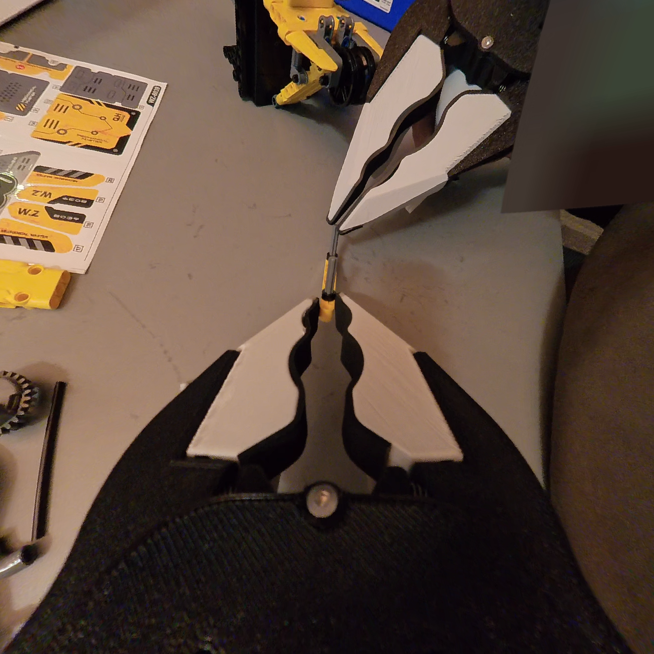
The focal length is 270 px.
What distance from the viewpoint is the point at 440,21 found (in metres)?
0.141

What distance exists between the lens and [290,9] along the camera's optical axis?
0.178 metres

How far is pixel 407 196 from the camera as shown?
15.5 cm

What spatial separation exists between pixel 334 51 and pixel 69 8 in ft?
0.865

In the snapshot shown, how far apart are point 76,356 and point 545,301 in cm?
33.0

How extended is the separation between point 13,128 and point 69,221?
0.289 ft

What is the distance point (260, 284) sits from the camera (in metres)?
0.181

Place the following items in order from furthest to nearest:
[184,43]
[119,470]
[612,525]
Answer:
[184,43] → [612,525] → [119,470]

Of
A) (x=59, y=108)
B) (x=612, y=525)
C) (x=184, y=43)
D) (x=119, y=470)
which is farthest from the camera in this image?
(x=184, y=43)

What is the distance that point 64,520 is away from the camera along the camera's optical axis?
4.61 inches

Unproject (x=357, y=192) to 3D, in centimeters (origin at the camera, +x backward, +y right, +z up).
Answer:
(-16.5, 1.9, 8.1)

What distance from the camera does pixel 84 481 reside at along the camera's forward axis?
0.123 metres

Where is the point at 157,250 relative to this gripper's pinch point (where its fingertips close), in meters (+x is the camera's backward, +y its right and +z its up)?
(-0.021, -0.107, 0.034)

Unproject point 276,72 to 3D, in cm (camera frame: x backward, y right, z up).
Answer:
(-23.0, -4.2, 21.4)

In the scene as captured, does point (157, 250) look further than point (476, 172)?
No

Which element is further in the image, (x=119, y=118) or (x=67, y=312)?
(x=119, y=118)

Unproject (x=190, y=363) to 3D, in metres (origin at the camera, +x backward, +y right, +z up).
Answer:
(-0.153, -0.076, -0.020)

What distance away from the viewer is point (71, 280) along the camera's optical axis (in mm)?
155

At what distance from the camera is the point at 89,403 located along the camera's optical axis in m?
0.135

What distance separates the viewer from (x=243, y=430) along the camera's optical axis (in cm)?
6.9

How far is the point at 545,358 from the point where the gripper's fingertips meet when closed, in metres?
0.181

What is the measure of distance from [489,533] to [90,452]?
0.530 feet

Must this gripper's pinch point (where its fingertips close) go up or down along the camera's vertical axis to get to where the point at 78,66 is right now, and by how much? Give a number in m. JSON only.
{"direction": "up", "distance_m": 0.193}

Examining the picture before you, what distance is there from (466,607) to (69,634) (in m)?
0.056

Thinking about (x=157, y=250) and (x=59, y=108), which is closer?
(x=157, y=250)

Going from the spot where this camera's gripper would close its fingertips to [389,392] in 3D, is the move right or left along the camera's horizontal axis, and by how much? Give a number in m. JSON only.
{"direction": "right", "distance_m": 0.018}

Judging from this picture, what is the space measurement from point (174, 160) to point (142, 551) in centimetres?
24.0
